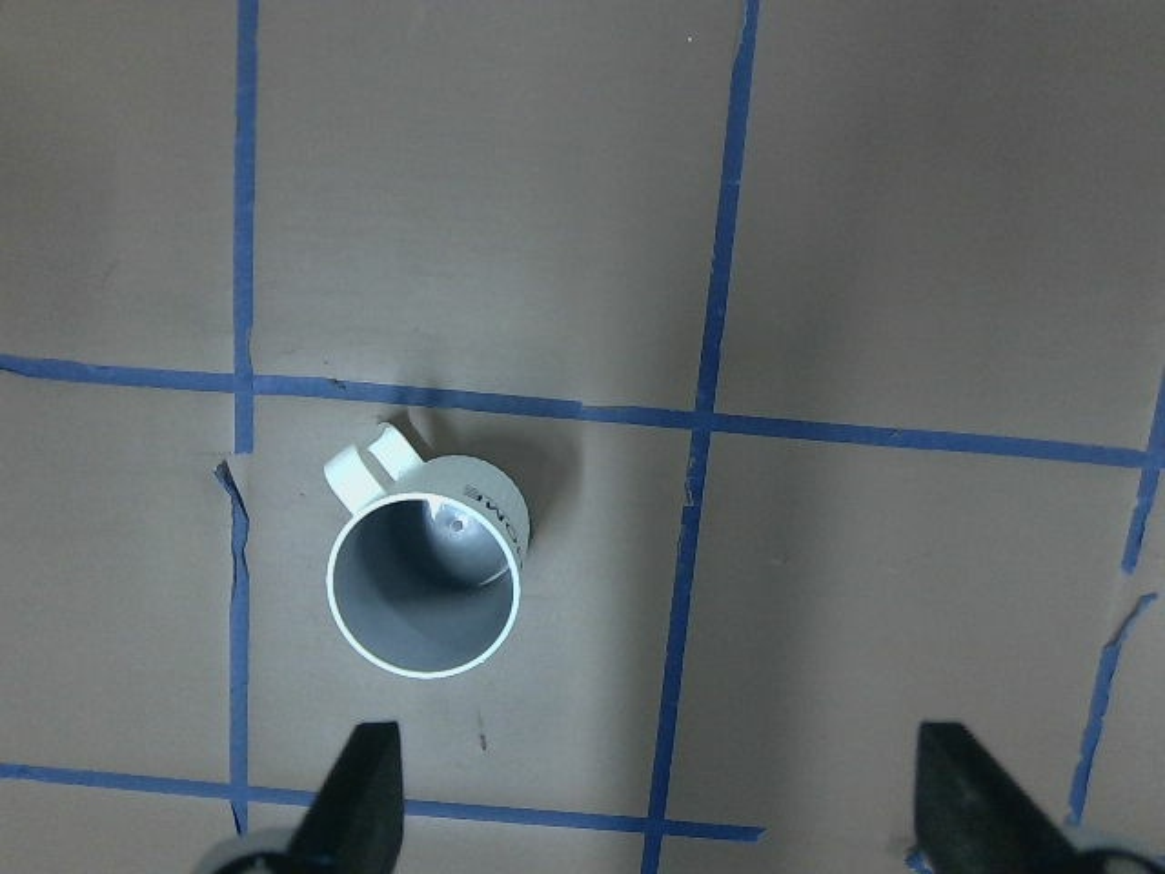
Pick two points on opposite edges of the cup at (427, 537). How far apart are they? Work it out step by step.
Actual span ≈ 10.4 cm
Edges: (426, 460), (429, 677)
Span in the image = √((429 - 426)² + (677 - 460)²) = 217 px
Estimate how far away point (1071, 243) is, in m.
0.425
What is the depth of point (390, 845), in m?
0.139
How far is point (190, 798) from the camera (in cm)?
48.5
